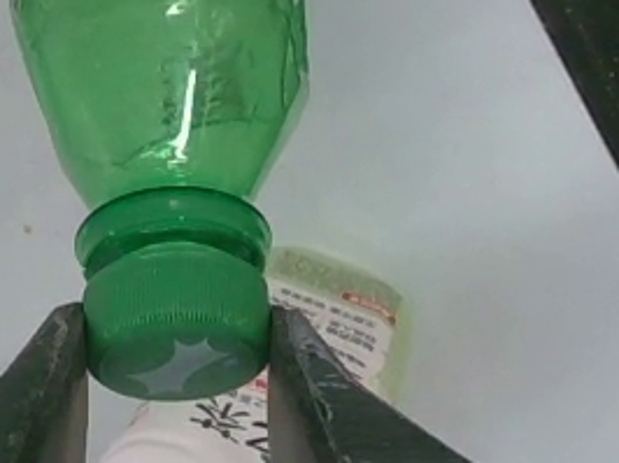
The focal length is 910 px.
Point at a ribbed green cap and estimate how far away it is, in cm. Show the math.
Pixel: (178, 310)
Edge pixels: (87, 321), (268, 321)
Span in the image = 268 - 87 = 181 px
Real span ≈ 2.8 cm
Distance = focal length × real span / span in the image = 910 × 2.8 / 181 = 14.1 cm
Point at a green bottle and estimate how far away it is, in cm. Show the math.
Pixel: (157, 5)
Edge pixels: (33, 82), (303, 22)
Span in the image = √((303 - 33)² + (82 - 22)²) = 277 px
Real span ≈ 5.3 cm
Distance = focal length × real span / span in the image = 910 × 5.3 / 277 = 17.4 cm
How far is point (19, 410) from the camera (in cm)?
9.9
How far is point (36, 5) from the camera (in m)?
0.173
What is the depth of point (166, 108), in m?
0.160
